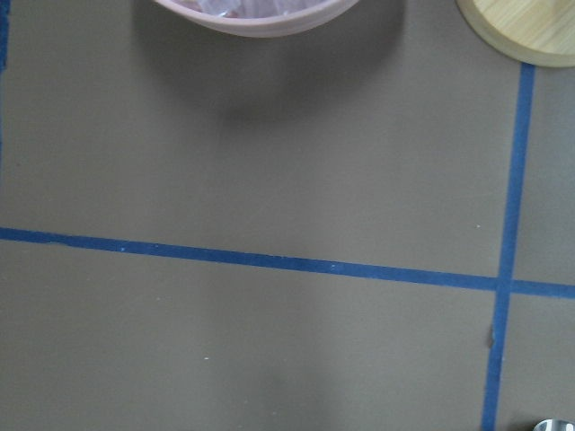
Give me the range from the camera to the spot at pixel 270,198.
31.3cm
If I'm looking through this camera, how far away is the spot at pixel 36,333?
33.8cm
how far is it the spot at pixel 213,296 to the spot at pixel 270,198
8.8cm
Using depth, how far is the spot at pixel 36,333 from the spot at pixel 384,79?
34.0cm
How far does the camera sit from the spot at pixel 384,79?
30.1cm
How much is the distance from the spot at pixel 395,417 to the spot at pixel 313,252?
13.8cm
